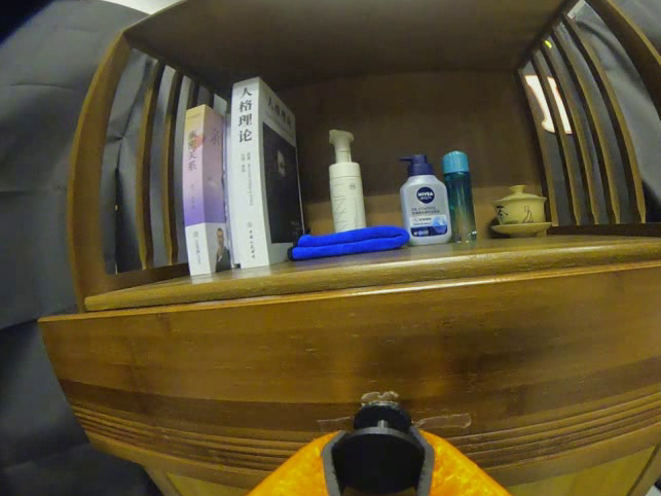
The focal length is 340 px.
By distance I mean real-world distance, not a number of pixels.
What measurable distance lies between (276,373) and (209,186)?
0.290m

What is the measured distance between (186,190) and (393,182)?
32.0 centimetres

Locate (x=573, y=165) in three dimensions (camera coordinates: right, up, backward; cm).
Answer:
(32.5, 15.1, -37.0)

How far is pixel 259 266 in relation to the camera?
365 mm

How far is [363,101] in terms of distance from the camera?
0.549 m

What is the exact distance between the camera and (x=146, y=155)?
0.358m

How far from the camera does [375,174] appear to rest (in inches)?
21.41

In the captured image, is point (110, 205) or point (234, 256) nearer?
point (234, 256)

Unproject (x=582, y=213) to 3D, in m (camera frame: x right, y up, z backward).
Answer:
(0.333, 0.070, -0.364)

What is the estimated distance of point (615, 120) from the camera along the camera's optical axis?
0.791 feet

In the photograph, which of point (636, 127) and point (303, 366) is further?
point (636, 127)

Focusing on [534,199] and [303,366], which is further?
[534,199]

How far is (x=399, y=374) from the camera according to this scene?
157 millimetres

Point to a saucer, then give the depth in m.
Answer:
(521, 229), 0.406 m

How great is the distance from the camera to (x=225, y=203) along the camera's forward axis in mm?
408

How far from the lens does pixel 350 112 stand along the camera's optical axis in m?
0.553

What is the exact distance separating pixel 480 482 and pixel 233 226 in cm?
39.0

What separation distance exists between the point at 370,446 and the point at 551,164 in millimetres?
537
